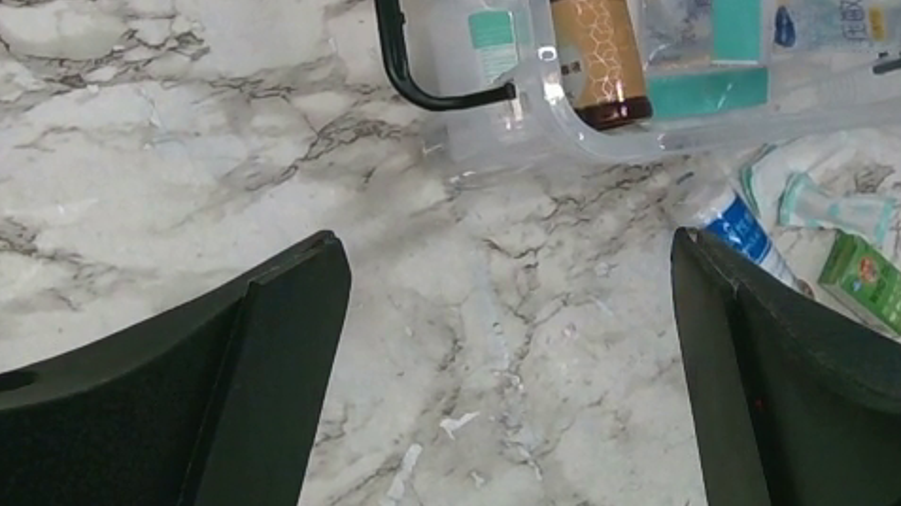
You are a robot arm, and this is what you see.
For a narrow frame that holds only half the photo, left or right, which half should go in so the brown bottle at <594, 25> is excluded?
(a) left
(b) right
(a) left
If the brown bottle at <594, 25> gets towed away from the middle of the image, which side goes last, left or right?
(a) right
(b) left
(b) left
